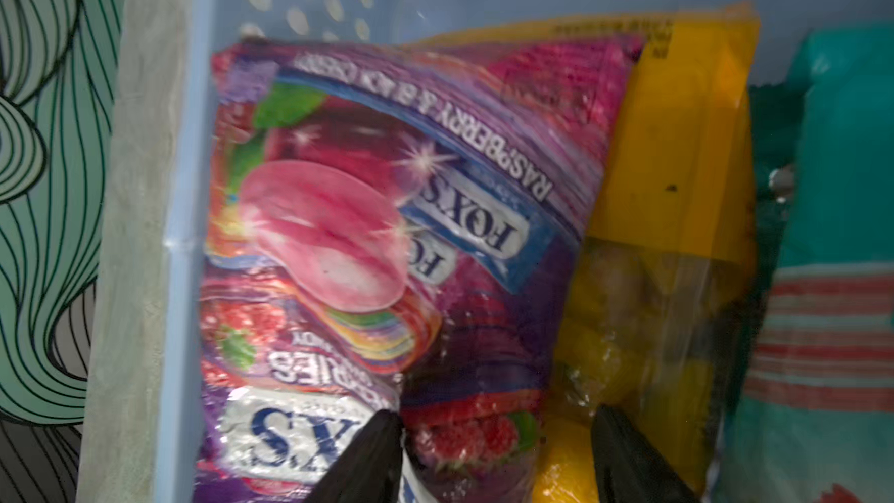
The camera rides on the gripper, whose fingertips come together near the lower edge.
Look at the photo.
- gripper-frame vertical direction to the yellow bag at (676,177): up
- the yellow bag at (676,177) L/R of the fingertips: right
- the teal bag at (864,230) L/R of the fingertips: right
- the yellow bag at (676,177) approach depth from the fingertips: 1.3 inches
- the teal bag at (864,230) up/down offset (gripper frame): 2.5 inches up
